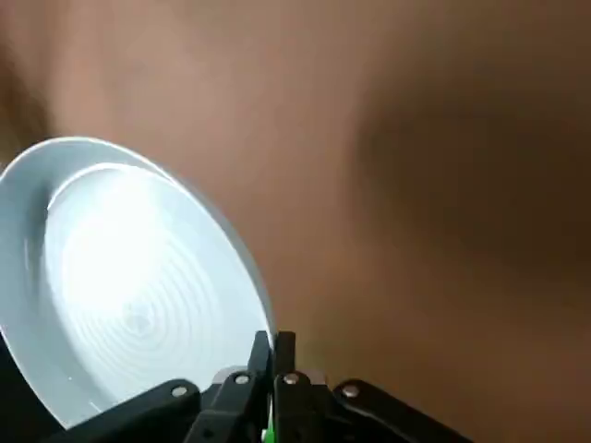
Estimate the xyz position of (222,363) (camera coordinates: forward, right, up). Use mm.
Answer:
(171, -36, -67)

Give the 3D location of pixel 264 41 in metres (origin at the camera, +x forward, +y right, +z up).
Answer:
(0.257, -0.023, 0.131)

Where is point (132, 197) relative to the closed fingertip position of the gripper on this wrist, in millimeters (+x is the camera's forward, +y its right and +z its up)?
(5, -66, 66)

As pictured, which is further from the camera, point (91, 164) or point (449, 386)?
point (449, 386)

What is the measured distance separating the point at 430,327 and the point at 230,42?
0.928 feet

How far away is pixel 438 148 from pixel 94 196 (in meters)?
0.21

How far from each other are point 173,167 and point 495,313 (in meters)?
0.32

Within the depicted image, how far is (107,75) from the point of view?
13.43 inches

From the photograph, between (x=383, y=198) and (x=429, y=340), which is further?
(x=429, y=340)

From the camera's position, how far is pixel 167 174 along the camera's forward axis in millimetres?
135

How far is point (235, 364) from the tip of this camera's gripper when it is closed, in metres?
0.03

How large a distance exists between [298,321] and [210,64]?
262mm

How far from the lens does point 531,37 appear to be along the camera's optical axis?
0.625 feet

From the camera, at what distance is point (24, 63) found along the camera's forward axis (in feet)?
1.27

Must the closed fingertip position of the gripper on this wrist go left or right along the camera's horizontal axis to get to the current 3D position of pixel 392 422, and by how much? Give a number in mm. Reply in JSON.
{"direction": "right", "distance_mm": 33}

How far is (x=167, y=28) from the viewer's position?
11.34 inches

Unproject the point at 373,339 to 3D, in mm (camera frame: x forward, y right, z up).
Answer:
(343, 74, -112)

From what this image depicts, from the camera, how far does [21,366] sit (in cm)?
19.5

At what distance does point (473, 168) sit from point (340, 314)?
18.5 centimetres

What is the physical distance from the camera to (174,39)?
0.29 metres

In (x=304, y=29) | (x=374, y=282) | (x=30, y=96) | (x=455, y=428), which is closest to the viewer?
(x=304, y=29)

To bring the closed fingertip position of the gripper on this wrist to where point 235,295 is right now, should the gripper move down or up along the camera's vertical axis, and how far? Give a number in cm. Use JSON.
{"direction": "up", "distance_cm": 2.3}

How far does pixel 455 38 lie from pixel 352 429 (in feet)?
0.69

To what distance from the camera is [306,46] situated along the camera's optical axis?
24.6cm

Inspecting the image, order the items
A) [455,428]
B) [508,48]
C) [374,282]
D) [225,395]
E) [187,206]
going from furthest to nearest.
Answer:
1. [455,428]
2. [374,282]
3. [508,48]
4. [187,206]
5. [225,395]

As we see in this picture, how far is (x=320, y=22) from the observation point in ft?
0.77

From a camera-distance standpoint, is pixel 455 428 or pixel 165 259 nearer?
pixel 165 259
